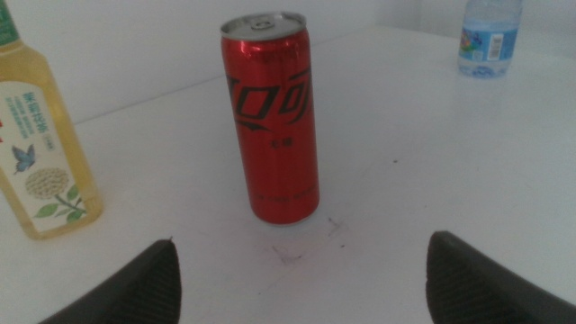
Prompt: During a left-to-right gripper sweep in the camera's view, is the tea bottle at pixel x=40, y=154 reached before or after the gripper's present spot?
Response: before

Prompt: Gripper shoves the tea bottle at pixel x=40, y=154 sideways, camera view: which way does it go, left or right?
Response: left

